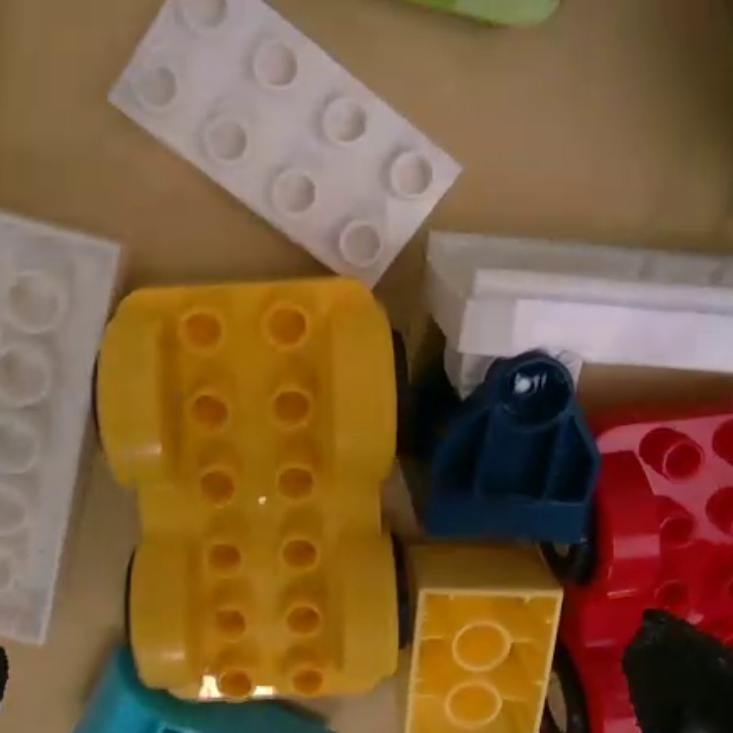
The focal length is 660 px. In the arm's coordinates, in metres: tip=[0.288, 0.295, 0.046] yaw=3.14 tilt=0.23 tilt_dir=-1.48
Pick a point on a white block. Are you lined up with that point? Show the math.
White block: pixel (222, 79)
Where the gripper would land: (314, 516)
Offset right in the image ~ -0.018 m
Offset up in the image ~ 0.090 m
Image right, in the arm's axes = (cos(yaw), sin(yaw)) = (cos(3.14), sin(3.14)) = (-1.000, 0.002)
Image up, in the arm's axes = (-sin(yaw), cos(yaw)) = (-0.002, -1.000)
Move = offset right * image right + offset up * image up = -0.018 * (-1.000, 0.002) + 0.090 * (-0.002, -1.000) = (0.018, -0.090) m
Goal = tip + move = (0.288, 0.295) + (0.018, -0.090) = (0.306, 0.205) m
Distance to move = sqrt(0.018**2 + (-0.090)**2) = 0.092 m
Lined up (within 0.02 m)? 0.092 >= 0.02, so no
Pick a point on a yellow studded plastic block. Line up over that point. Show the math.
Yellow studded plastic block: pixel (249, 399)
Where the gripper would land: (314, 516)
Offset right in the image ~ -0.013 m
Offset up in the image ~ 0.026 m
Image right, in the arm's axes = (cos(yaw), sin(yaw)) = (cos(3.14), sin(3.14)) = (-1.000, 0.002)
Image up, in the arm's axes = (-sin(yaw), cos(yaw)) = (-0.002, -1.000)
Move = offset right * image right + offset up * image up = -0.013 * (-1.000, 0.002) + 0.026 * (-0.002, -1.000) = (0.013, -0.026) m
Goal = tip + move = (0.288, 0.295) + (0.013, -0.026) = (0.301, 0.269) m
Distance to move = sqrt(0.013**2 + (-0.026)**2) = 0.029 m
Lined up to begin with (within 0.02 m)? 0.029 >= 0.02, so no
